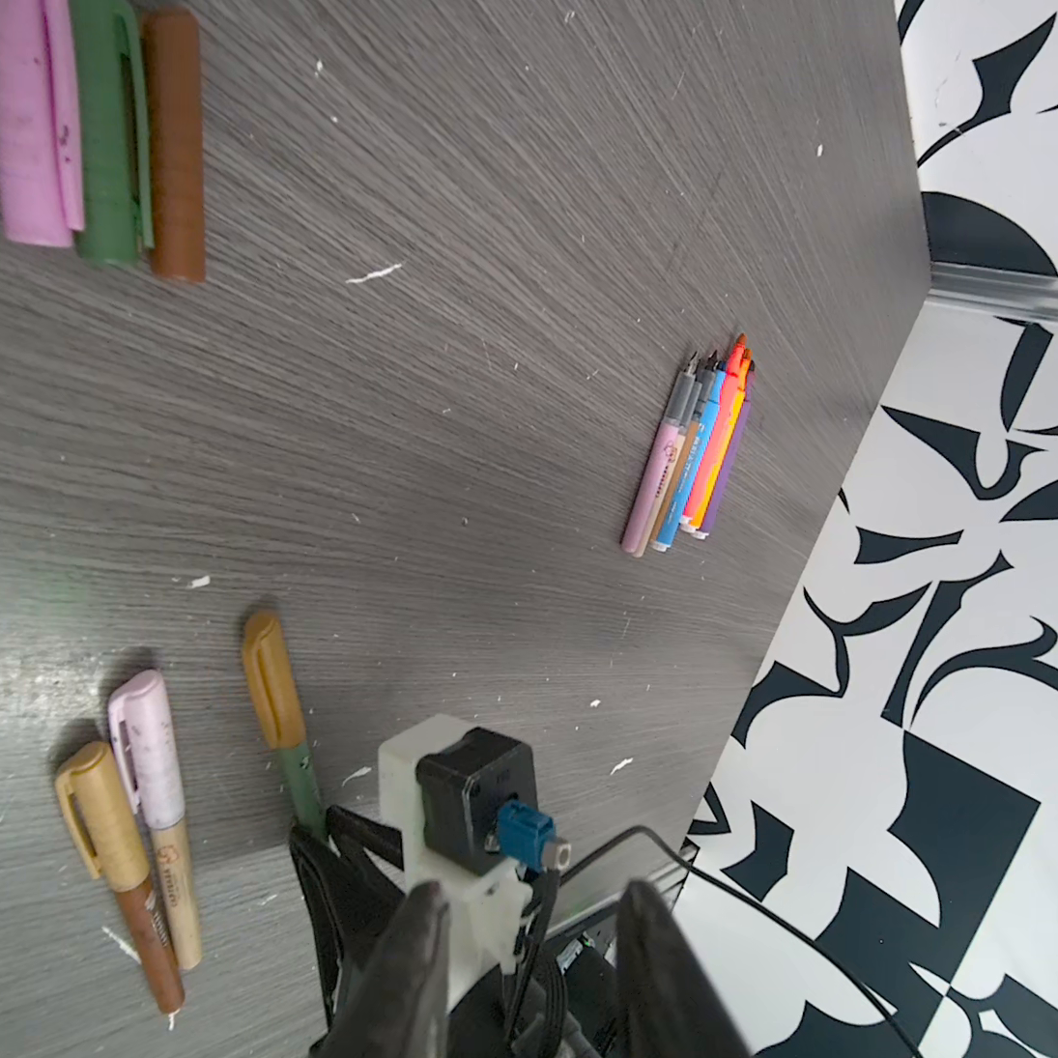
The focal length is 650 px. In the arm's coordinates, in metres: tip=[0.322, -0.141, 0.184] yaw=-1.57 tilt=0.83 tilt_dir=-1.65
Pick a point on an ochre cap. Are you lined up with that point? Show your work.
Ochre cap: at (90, 786)
Where the gripper would land if lowered straight down: (103, 533)
Offset right in the image ≈ -0.029 m
Offset up in the image ≈ -0.072 m
Image right, in the arm's axes = (cos(yaw), sin(yaw)) = (cos(-1.57), sin(-1.57)) = (0.001, -1.000)
Image up, in the arm's axes = (-sin(yaw), cos(yaw)) = (1.000, 0.001)
Move = offset right · image right + offset up · image up = -0.029 · (0.001, -1.000) + (-0.072) · (1.000, 0.001) = (-0.072, 0.029) m
New position = tip + move = (0.322, -0.141) + (-0.072, 0.029) = (0.250, -0.112) m
Length of the move = √((-0.072)² + 0.029²) = 0.078 m
Lined up (within 0.02 m)? 0.078 ≥ 0.02, so no
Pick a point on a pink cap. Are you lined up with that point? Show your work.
Pink cap: at (141, 702)
Where the gripper would land if lowered straight down: (103, 533)
Offset right in the image ≈ -0.008 m, after correcting for the viewing angle (in raw pixels, the point is right of the landing spot)
Offset up in the image ≈ -0.052 m
Image right, in the arm's axes = (cos(yaw), sin(yaw)) = (cos(-1.57), sin(-1.57)) = (0.001, -1.000)
Image up, in the arm's axes = (-sin(yaw), cos(yaw)) = (1.000, 0.001)
Move = offset right · image right + offset up · image up = -0.008 · (0.001, -1.000) + (-0.052) · (1.000, 0.001) = (-0.052, 0.008) m
New position = tip + move = (0.322, -0.141) + (-0.052, 0.008) = (0.270, -0.133) m
Length of the move = √((-0.052)² + 0.008²) = 0.053 m
Lined up (within 0.02 m)? 0.053 ≥ 0.02, so no
